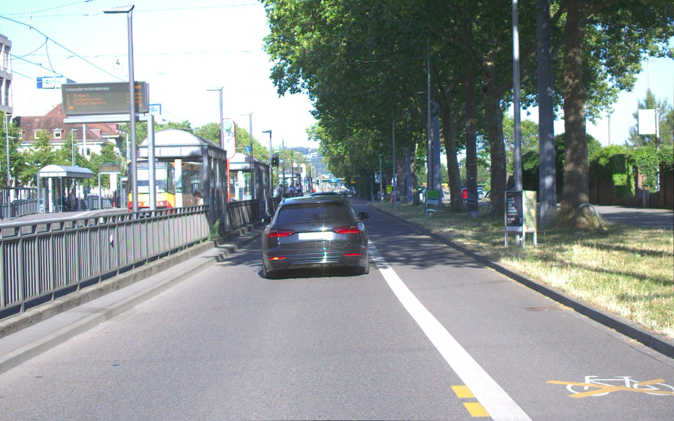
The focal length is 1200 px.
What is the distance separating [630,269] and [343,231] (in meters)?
4.68

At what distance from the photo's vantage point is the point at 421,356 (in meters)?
11.1

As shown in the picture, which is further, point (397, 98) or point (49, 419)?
point (397, 98)

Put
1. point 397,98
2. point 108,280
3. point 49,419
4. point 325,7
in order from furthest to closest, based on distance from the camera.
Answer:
point 397,98
point 325,7
point 108,280
point 49,419

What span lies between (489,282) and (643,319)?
6328 millimetres

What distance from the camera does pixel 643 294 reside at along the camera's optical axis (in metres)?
15.2

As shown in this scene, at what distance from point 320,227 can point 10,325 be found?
837 cm

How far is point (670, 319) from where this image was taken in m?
12.7

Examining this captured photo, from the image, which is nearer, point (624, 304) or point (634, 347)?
point (634, 347)

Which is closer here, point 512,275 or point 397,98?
point 512,275

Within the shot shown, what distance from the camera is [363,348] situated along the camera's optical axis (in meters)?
11.6

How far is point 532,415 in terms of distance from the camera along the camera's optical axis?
8.25 metres

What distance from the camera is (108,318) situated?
555 inches

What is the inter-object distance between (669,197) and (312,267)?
3869 centimetres

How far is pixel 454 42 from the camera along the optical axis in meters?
48.6

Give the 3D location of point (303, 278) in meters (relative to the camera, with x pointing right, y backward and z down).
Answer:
(-0.55, -21.04, 1.26)

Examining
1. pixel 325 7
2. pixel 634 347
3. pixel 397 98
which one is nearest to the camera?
pixel 634 347

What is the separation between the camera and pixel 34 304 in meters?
13.2

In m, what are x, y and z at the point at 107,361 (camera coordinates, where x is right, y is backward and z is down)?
(-2.08, -10.99, 1.41)

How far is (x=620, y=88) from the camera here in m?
61.3

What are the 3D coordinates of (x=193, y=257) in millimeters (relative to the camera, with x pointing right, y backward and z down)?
(-3009, -25636, 1080)

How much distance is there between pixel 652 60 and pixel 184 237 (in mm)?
39039

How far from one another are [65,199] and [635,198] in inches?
1455
